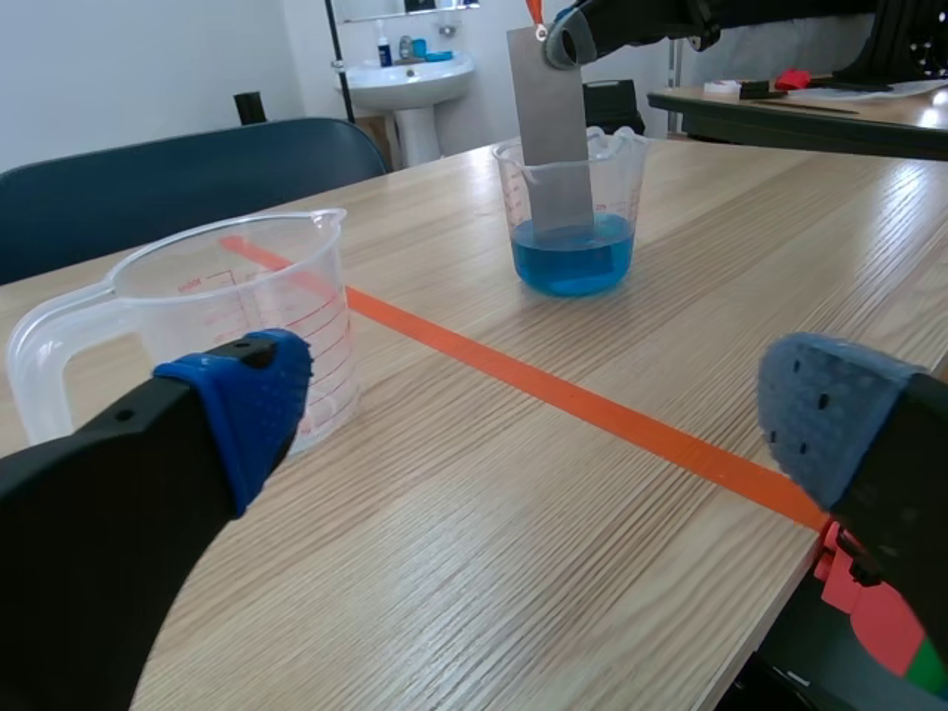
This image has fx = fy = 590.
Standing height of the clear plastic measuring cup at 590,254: 0.085 metres
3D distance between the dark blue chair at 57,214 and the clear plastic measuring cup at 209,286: 0.453 metres
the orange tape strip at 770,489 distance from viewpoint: 0.212 metres
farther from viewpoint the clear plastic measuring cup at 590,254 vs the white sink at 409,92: the white sink
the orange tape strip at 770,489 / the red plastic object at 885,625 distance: 0.052 metres
